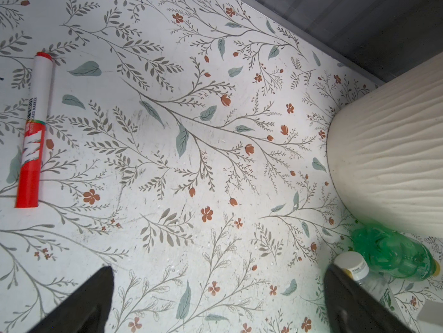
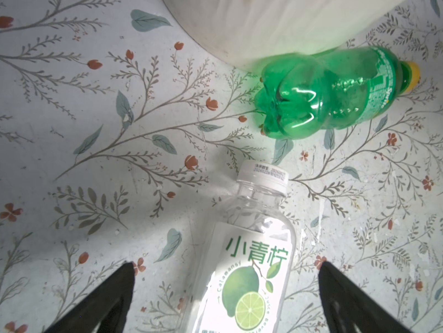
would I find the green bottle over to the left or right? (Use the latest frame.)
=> right
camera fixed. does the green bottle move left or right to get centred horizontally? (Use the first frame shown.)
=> left
